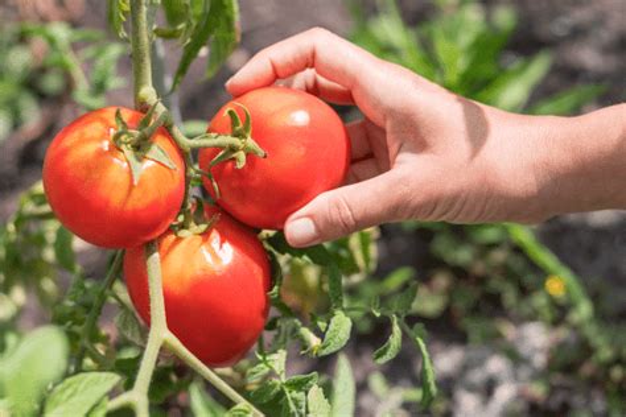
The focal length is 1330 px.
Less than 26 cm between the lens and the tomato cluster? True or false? false
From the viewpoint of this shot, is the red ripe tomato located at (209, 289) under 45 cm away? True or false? false
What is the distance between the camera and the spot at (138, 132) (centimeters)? 60.7 cm
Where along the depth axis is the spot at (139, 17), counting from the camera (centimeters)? 60.7 cm
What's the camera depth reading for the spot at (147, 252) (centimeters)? 64.2 cm
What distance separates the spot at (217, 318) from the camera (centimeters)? 65.2 cm
